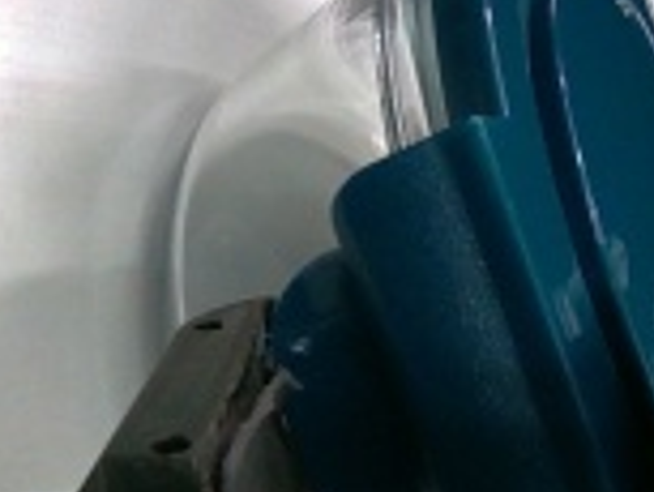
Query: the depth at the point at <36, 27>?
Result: Roughly 43.2 centimeters.
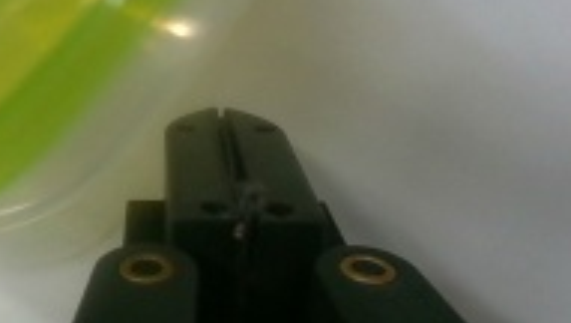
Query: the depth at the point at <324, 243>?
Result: Roughly 8.0 centimeters.
